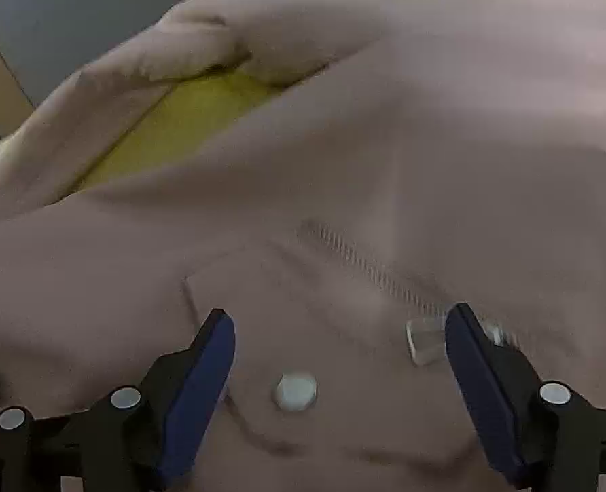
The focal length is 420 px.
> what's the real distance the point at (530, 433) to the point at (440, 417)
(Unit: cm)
about 5.2 cm
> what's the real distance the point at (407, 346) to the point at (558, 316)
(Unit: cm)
about 5.0 cm
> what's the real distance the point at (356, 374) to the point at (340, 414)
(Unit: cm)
about 1.4 cm
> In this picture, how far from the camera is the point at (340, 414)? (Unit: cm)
about 12.0 cm
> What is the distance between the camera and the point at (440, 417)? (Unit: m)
about 0.112 m
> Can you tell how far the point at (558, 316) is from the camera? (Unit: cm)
about 11.4 cm
